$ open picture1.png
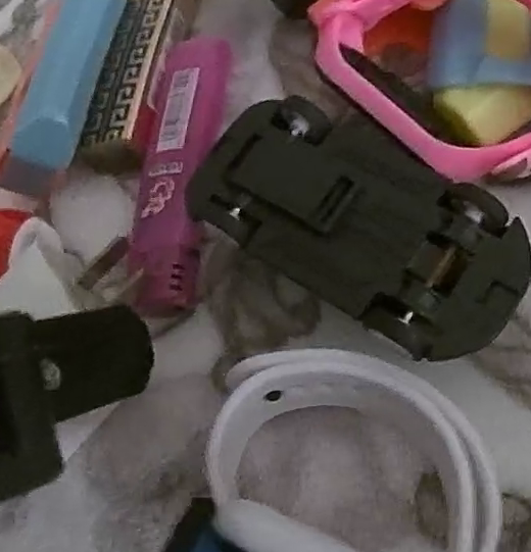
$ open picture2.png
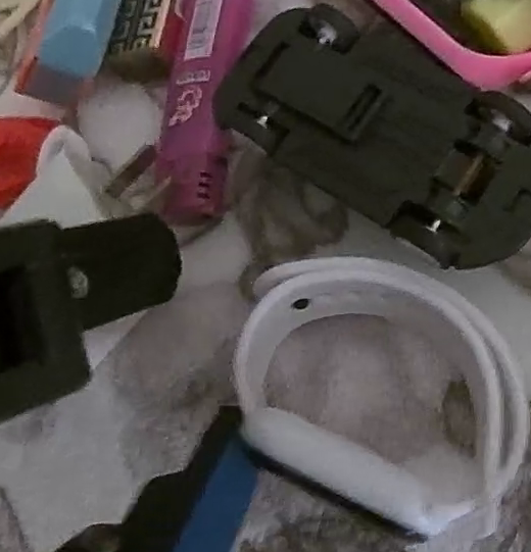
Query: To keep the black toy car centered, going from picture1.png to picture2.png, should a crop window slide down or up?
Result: up
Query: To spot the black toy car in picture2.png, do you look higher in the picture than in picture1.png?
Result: yes
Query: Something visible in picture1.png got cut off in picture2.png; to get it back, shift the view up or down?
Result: up
